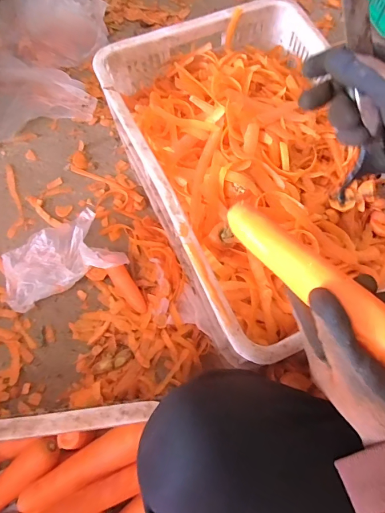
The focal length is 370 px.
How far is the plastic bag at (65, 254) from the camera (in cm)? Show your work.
Opposite edges: (9, 306), (123, 253)
Physical size ≈ 23.8 cm
Size in the image = √((123 − 9)² + (306 − 253)²) = 126 px
Distance from the camera = focal length × physical size ÷ size in the image = 370 × 23.8 ÷ 126 = 69.9 cm
